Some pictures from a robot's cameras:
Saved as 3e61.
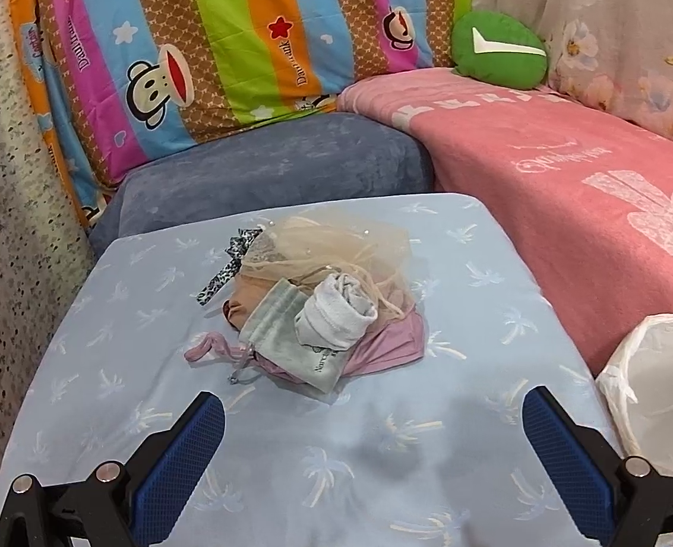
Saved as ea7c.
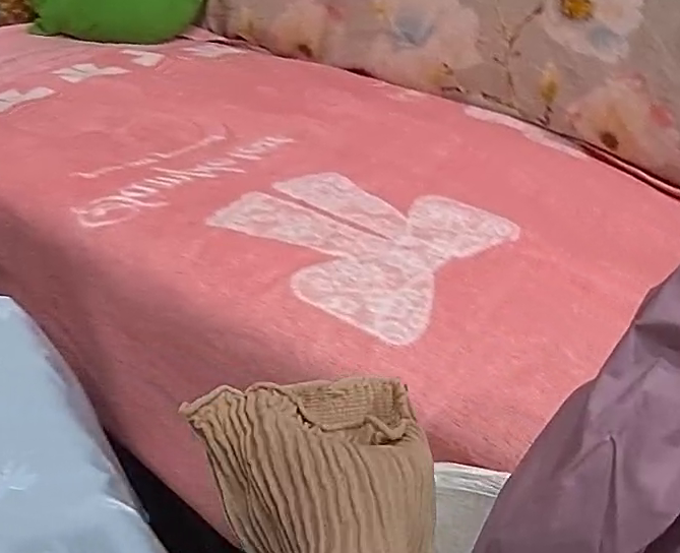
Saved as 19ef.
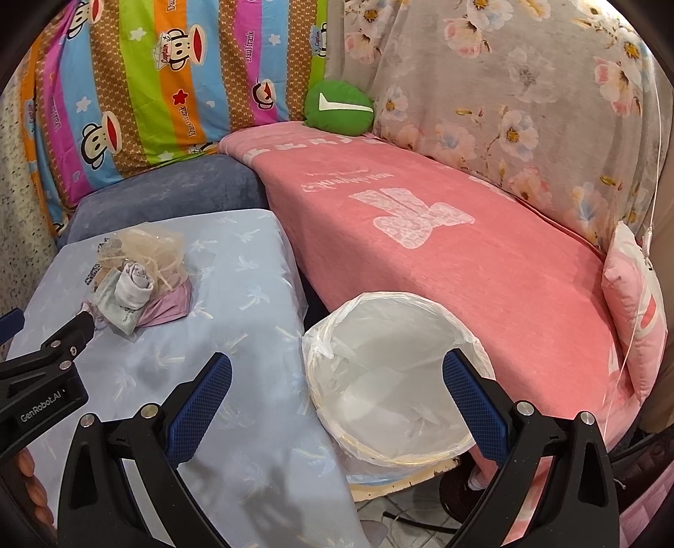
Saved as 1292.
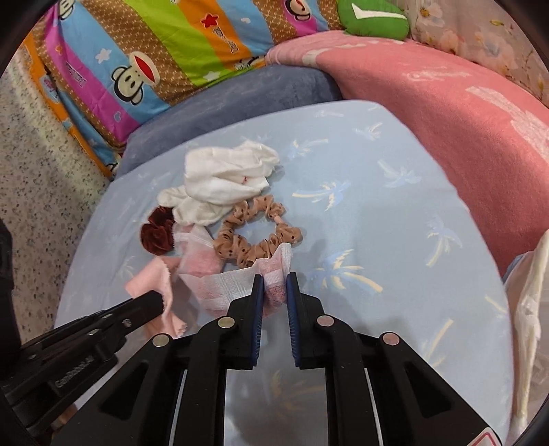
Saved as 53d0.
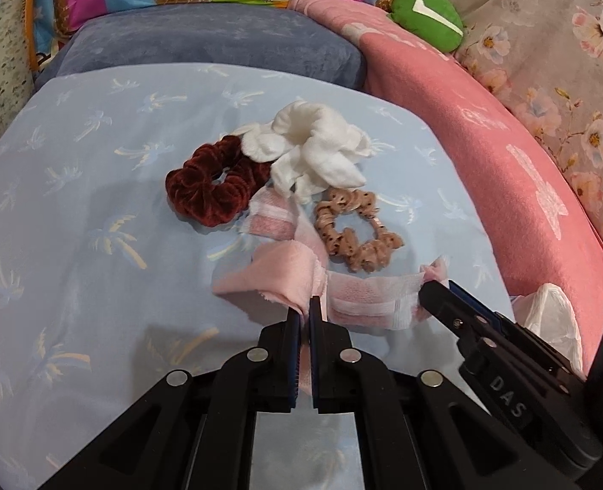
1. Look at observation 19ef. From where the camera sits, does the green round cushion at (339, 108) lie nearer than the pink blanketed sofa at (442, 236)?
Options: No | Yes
No
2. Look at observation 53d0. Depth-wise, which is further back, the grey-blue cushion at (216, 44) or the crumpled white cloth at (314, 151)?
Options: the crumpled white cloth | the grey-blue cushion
the grey-blue cushion
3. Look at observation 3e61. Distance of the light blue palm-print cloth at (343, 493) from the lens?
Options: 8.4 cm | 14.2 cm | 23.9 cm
23.9 cm
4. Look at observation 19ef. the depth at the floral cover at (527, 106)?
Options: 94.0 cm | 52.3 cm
52.3 cm
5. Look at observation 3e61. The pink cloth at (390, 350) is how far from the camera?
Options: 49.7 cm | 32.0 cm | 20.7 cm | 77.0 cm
32.0 cm
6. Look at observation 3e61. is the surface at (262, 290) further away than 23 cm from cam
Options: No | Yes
Yes
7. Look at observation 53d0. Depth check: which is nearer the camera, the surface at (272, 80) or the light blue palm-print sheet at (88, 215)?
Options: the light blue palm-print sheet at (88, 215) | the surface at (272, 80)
the light blue palm-print sheet at (88, 215)
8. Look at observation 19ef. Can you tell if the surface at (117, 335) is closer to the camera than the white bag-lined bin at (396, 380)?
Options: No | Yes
Yes
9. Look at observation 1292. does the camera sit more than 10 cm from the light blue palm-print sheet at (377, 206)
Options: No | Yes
Yes
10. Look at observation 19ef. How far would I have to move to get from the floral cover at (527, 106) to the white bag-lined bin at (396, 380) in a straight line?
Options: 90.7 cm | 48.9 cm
90.7 cm
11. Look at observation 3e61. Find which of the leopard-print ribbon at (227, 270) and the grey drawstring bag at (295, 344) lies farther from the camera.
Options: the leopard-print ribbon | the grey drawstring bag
the leopard-print ribbon
